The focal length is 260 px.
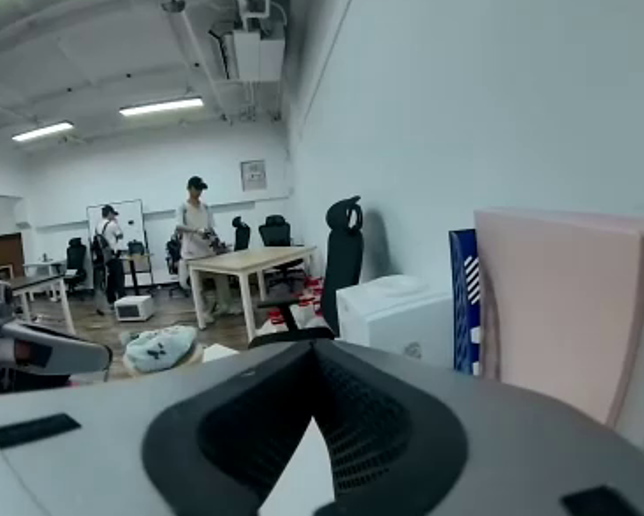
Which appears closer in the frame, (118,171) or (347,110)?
(347,110)

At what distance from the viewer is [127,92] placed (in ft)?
9.93

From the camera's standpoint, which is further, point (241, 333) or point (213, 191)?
point (213, 191)

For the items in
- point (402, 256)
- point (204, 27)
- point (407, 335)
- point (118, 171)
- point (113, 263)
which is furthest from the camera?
point (118, 171)

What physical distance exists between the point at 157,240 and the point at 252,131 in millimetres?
2741

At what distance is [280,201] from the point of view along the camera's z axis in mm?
4748

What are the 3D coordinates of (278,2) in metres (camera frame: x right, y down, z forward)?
(-0.424, -2.471, 1.854)

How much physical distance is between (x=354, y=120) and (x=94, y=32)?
10.657 feet

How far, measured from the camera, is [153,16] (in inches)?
71.31

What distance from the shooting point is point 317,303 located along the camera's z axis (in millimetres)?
1806

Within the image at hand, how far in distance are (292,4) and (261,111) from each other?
258.0cm

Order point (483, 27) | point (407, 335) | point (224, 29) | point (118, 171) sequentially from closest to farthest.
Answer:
point (483, 27)
point (407, 335)
point (224, 29)
point (118, 171)

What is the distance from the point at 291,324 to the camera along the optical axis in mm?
1557

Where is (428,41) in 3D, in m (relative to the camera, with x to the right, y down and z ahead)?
(0.314, -0.605, 0.574)

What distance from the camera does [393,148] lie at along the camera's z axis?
3.099 ft

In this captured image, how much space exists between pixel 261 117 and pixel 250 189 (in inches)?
54.29

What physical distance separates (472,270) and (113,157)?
591.2 centimetres

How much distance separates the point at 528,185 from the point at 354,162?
3.461ft

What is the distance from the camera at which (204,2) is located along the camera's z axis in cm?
163.5

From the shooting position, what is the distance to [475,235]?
0.30m

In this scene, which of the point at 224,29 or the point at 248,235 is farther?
the point at 248,235

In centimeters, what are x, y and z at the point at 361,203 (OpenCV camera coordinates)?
(21.5, -29.1, 139.9)

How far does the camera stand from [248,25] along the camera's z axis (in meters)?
1.74
